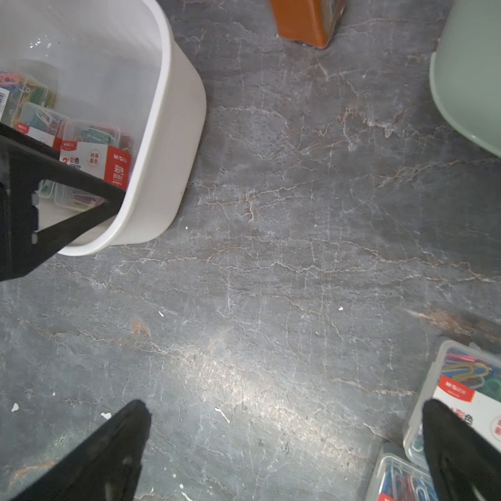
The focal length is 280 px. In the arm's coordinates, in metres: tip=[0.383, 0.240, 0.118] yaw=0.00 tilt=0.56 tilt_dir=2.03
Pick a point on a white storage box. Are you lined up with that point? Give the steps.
White storage box: pixel (128, 79)
Going straight down, the gripper lands at: (328, 331)
Offset right in the image ≈ -0.176 m
Offset up in the image ≈ 0.196 m
Image right, in the arm's axes = (cos(yaw), sin(yaw)) = (cos(0.00), sin(0.00)) = (1.000, 0.000)
Image up, in the arm's axes = (-sin(yaw), cos(yaw)) = (0.000, 1.000)
Move = offset right × image right + offset up × image up = -0.176 × (1.000, 0.000) + 0.196 × (0.000, 1.000) = (-0.176, 0.196) m
New position = tip + move = (0.383, 0.240) + (-0.176, 0.196) = (0.207, 0.436) m
Length of the move = √((-0.176)² + 0.196²) = 0.263 m
Lined up (within 0.02 m)? 0.263 ≥ 0.02, so no
